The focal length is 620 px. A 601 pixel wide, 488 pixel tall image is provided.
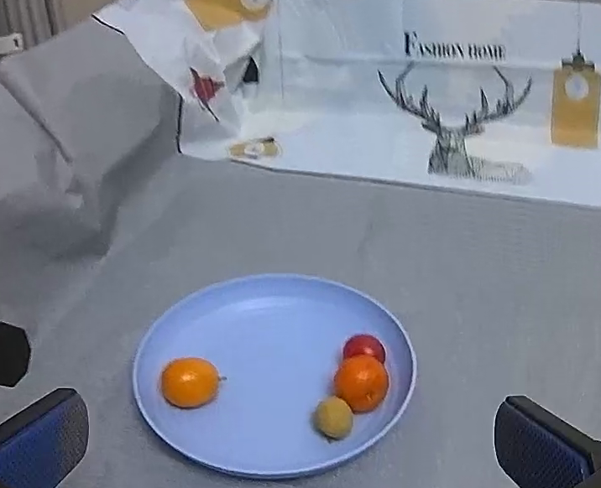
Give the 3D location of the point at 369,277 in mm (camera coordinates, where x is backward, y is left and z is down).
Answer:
(-546, -60, 29)

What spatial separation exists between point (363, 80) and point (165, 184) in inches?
11.36

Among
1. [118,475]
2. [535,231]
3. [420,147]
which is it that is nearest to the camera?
[118,475]

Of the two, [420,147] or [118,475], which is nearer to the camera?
[118,475]

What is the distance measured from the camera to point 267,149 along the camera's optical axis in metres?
0.75

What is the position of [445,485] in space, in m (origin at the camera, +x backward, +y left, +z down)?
(-0.362, -0.090, 0.149)

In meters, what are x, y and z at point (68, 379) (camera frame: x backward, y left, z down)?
(-0.448, 0.176, 0.103)

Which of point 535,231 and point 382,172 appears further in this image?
point 382,172

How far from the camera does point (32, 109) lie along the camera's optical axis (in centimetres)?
51.0

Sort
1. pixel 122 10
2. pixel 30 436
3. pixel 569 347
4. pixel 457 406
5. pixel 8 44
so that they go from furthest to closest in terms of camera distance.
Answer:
1. pixel 8 44
2. pixel 122 10
3. pixel 569 347
4. pixel 457 406
5. pixel 30 436

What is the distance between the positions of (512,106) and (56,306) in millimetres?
564

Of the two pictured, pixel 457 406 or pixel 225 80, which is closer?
pixel 457 406

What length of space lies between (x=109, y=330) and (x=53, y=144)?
0.17 metres

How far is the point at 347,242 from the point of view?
591 mm

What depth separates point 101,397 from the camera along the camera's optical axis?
0.43 m

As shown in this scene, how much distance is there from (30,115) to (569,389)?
0.49m

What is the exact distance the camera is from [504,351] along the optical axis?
0.46 m

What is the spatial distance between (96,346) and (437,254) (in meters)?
0.31

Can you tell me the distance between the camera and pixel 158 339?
0.46m

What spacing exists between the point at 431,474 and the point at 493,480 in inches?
1.55

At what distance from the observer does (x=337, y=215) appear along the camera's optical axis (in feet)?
2.07

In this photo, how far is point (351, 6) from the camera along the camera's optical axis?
747 millimetres

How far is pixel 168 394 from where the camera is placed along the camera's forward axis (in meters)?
0.41
